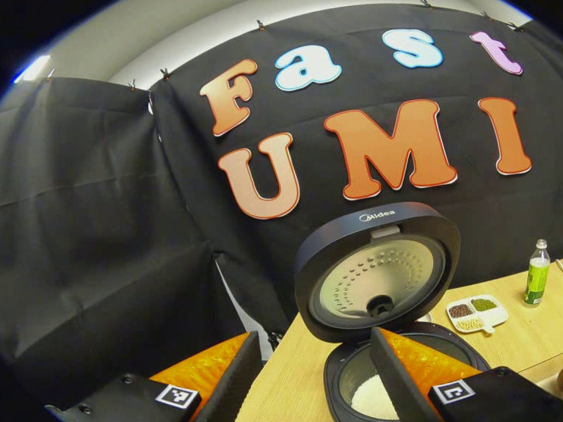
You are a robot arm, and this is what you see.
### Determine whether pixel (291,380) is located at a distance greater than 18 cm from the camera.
yep

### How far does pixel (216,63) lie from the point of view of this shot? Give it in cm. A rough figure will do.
About 85 cm.

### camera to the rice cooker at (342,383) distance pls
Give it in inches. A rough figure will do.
It's about 10 in away.

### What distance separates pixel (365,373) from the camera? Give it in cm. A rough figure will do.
It's 29 cm away.

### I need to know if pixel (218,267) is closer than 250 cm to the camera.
yep

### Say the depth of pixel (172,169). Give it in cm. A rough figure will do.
It's about 98 cm away.

